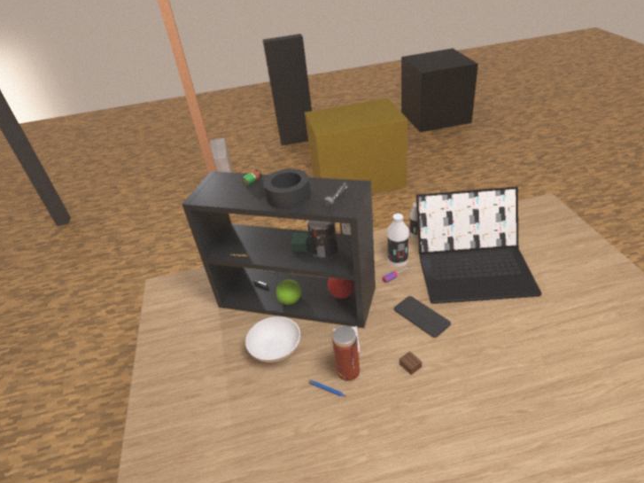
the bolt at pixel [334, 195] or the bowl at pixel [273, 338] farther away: bowl
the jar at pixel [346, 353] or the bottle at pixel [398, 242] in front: jar
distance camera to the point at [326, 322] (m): 1.34
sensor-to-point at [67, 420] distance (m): 2.14
